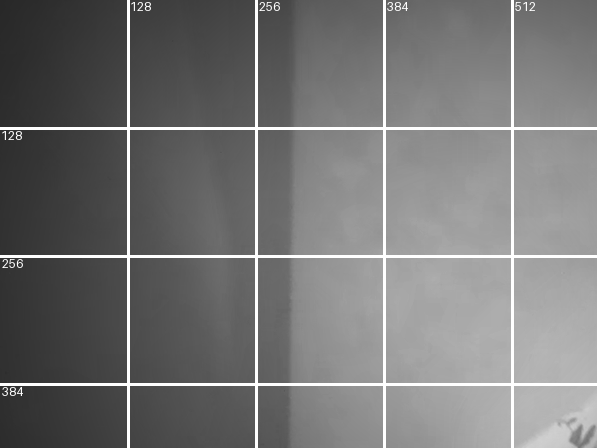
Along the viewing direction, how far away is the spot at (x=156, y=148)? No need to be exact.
Approximately 59 mm
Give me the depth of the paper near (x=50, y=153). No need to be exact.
Approximately 54 mm
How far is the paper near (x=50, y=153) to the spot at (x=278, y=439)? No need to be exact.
Approximately 44 mm
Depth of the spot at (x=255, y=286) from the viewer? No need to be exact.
Approximately 68 mm
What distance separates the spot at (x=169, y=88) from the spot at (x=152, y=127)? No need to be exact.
Approximately 4 mm
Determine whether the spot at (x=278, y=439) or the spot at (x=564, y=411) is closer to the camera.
The spot at (x=278, y=439)
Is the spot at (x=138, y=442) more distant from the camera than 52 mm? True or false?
True
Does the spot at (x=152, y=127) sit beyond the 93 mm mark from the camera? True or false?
False
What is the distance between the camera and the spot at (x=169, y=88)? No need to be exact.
Approximately 58 mm
